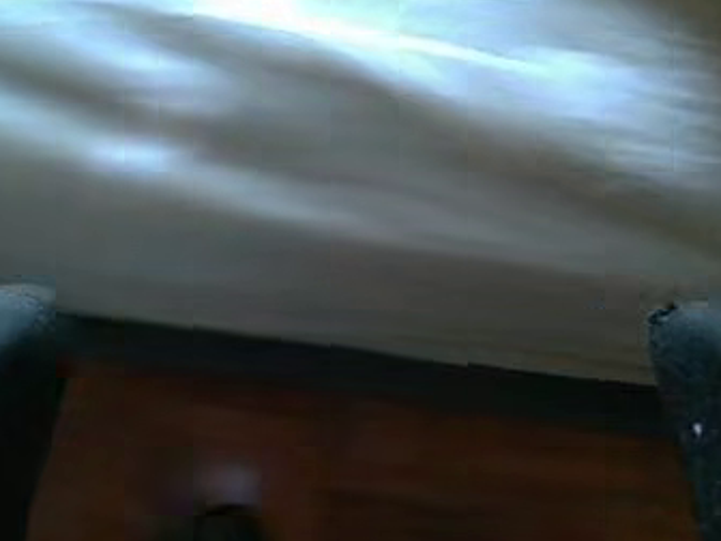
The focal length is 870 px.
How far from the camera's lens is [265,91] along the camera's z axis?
0.284 meters

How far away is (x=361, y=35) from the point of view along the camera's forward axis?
0.279m

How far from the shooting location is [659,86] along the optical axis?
11.19 inches

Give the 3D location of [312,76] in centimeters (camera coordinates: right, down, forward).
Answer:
(-1.6, -6.4, 28.2)

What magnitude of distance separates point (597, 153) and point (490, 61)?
0.049m

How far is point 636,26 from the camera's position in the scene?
281 millimetres

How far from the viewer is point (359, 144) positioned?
0.295 meters

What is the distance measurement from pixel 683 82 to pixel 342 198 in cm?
12.0

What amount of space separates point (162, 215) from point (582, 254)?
155 mm

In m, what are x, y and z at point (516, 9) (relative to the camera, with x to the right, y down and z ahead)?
(0.051, -0.085, 0.281)

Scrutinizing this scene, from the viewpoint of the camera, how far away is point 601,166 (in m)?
0.296

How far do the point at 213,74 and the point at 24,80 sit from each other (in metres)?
0.062

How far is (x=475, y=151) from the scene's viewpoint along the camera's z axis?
11.61 inches

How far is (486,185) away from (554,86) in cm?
4.1

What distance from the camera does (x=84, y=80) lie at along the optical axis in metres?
0.278

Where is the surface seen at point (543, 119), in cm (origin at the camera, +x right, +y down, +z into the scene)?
(6.1, -5.0, 28.9)

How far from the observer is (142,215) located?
31.4 centimetres

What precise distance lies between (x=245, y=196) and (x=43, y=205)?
0.250 feet
